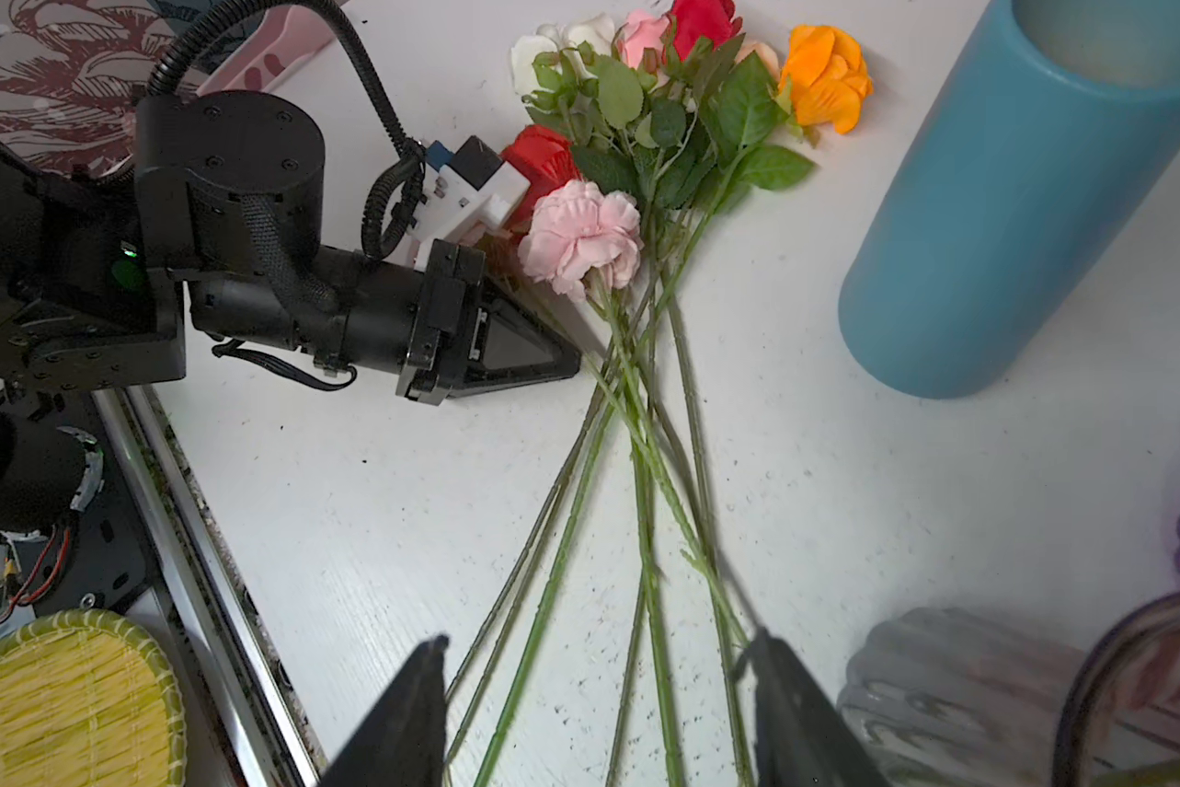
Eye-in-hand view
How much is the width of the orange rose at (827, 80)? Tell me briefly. 0.062m or so.
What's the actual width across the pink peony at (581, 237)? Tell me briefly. Just about 0.069m.
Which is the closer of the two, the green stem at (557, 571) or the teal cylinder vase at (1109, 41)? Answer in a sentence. The teal cylinder vase is nearer the lens.
